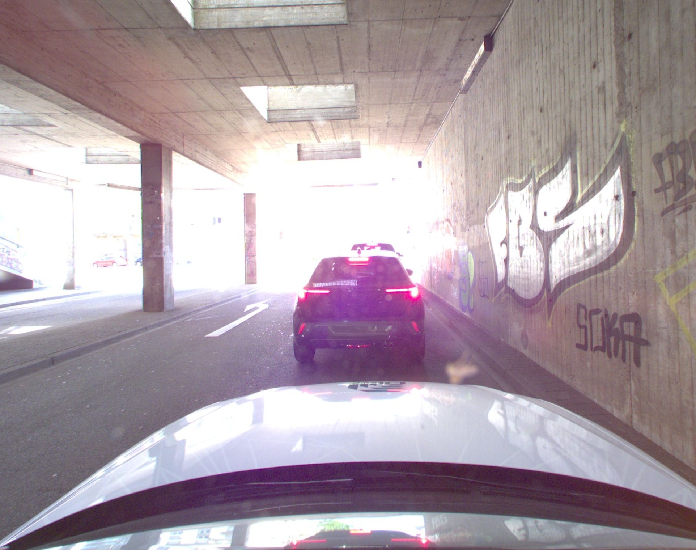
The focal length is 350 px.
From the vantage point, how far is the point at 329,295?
453cm

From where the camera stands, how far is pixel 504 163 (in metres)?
5.03

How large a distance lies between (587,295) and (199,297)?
432 inches

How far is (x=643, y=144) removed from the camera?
2.39 metres

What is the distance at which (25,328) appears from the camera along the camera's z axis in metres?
8.03

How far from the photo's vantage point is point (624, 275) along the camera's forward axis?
2677 millimetres

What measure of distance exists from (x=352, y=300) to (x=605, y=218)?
275 cm

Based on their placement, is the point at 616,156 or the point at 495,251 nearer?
the point at 616,156

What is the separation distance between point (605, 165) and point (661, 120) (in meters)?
0.60

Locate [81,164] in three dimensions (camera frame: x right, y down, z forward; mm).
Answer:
(-9640, -4038, 13280)

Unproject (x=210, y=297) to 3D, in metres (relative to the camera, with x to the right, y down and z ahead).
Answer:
(-4.25, 0.66, 11.44)

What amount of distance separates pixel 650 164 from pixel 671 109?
37 cm

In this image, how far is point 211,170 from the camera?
1146 cm

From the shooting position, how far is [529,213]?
14.1 feet

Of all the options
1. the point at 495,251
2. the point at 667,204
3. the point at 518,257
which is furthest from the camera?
the point at 495,251

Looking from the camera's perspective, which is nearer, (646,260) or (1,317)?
(646,260)

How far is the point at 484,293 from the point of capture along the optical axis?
6.19 metres

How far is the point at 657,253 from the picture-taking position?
2.35 metres

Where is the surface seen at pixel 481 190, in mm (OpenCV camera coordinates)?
(2470, -1546, 6198)

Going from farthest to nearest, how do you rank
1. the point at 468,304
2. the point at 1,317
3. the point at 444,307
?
the point at 1,317 > the point at 444,307 > the point at 468,304

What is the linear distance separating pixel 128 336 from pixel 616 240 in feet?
24.5

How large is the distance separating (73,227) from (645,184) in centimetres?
2011

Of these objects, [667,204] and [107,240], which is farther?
[107,240]
